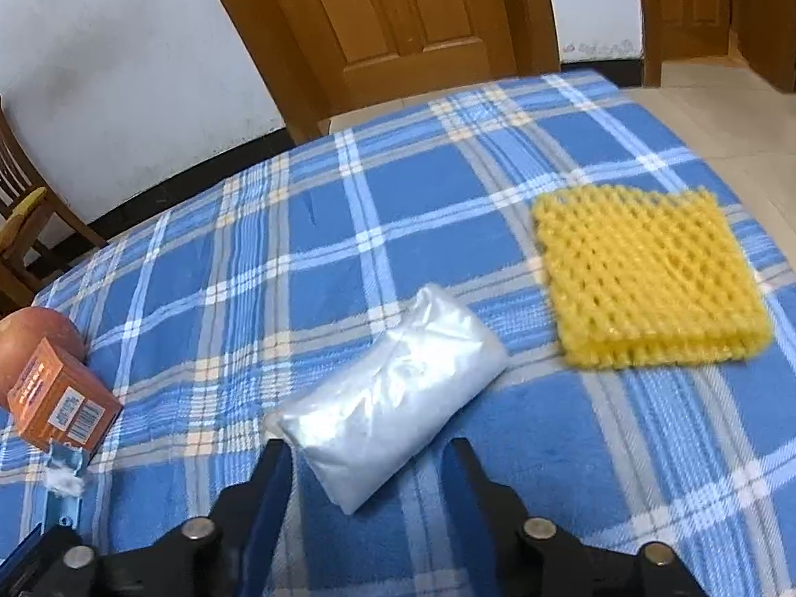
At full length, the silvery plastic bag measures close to 7 cm.
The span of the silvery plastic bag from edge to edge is 3 cm.
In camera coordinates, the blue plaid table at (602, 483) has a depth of 11 cm.
